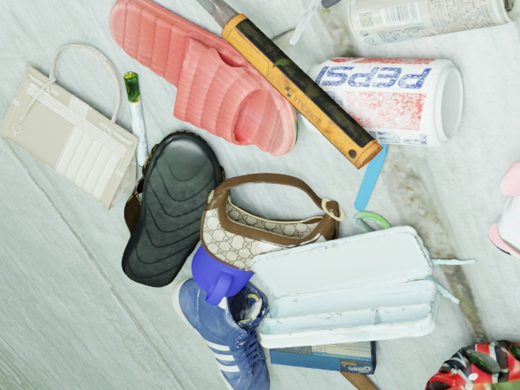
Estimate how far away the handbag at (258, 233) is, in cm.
92.3
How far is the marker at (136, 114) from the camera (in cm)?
95.9
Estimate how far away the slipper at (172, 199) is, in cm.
101.1
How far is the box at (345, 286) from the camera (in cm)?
89.0
